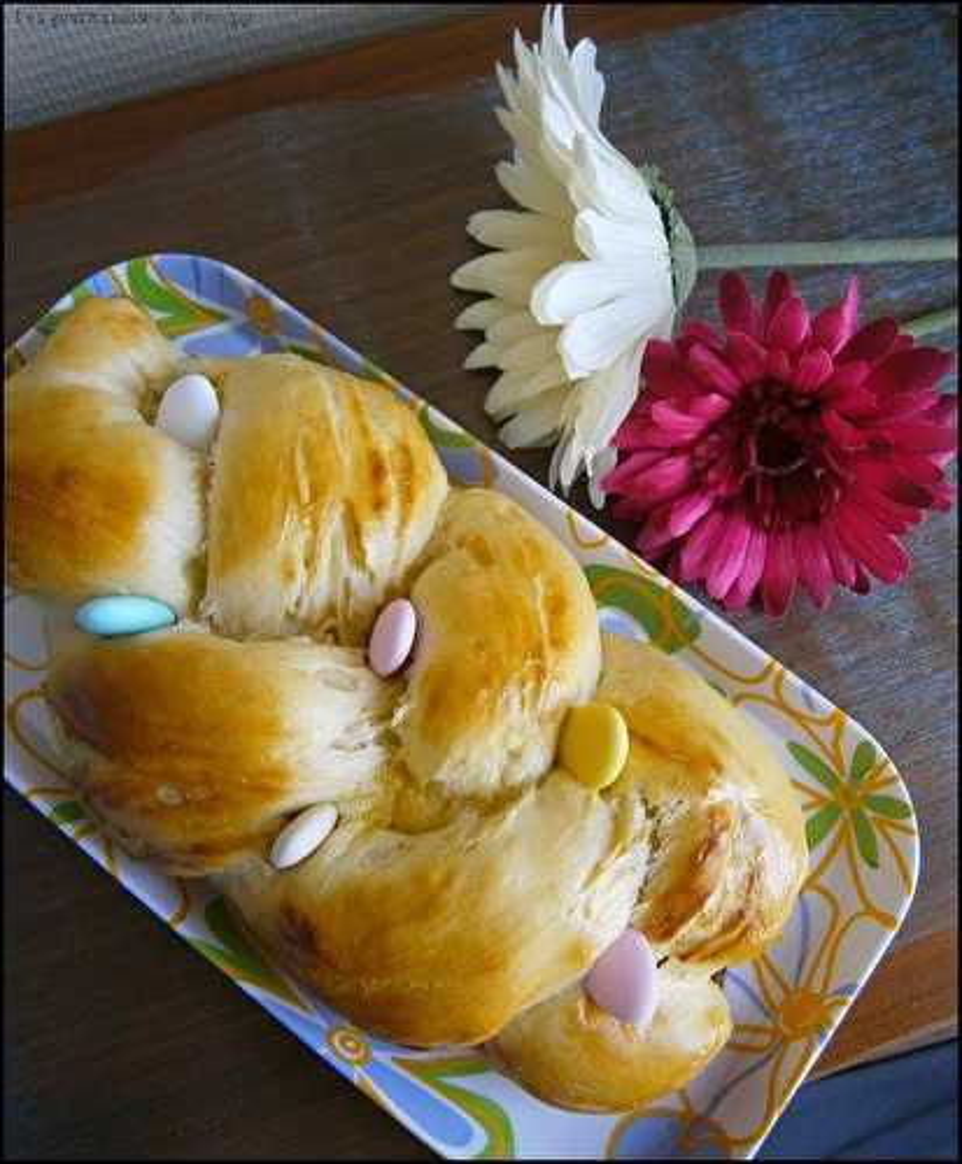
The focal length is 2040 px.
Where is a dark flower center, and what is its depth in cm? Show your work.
Pixel: (772, 457)
Opposite edges: (741, 394), (802, 522)
Apparent span = √((802 - 741)² + (522 - 394)²) = 142 px
Real span ≈ 3.9 cm
Distance = focal length × real span / apparent span = 2040 × 3.9 / 142 = 56.0 cm
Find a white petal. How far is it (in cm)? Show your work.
Pixel: (606, 399)
Opposite edges: (585, 448), (634, 345)
Apparent span = √((634 - 585)² + (448 - 345)²) = 114 px
Real span ≈ 3.1 cm
Distance = focal length × real span / apparent span = 2040 × 3.1 / 114 = 55.5 cm
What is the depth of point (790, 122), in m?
0.649
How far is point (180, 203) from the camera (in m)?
0.625
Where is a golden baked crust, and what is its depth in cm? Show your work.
Pixel: (392, 755)
Opposite edges: (15, 378), (727, 1034)
Apparent span = √((727 - 15)² + (1034 - 378)²) = 968 px
Real span ≈ 25.0 cm
Distance = focal length × real span / apparent span = 2040 × 25.0 / 968 = 52.7 cm
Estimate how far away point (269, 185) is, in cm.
62.7
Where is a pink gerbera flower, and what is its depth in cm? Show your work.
Pixel: (786, 450)
Opposite edges: (613, 510), (949, 366)
Apparent span = √((949 - 613)² + (510 - 366)²) = 366 px
Real span ≈ 10.1 cm
Distance = focal length × real span / apparent span = 2040 × 10.1 / 366 = 56.3 cm
